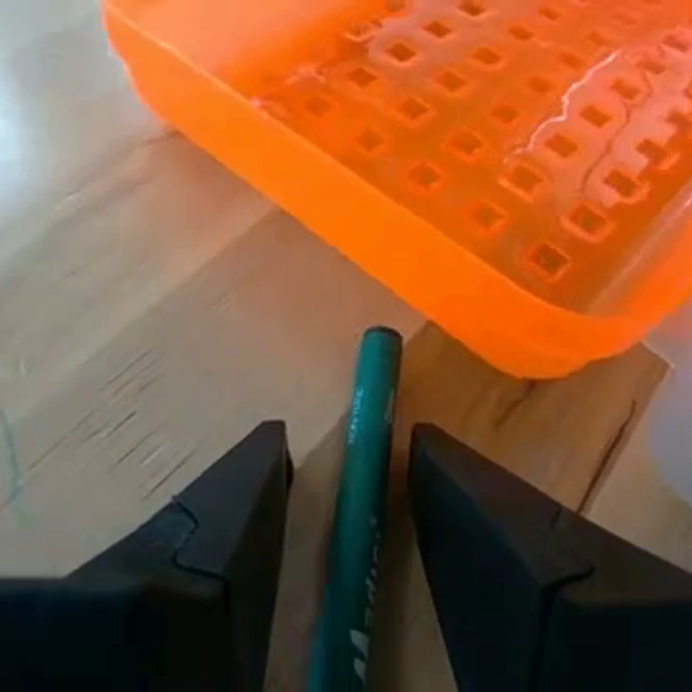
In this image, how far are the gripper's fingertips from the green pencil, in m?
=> 0.010 m
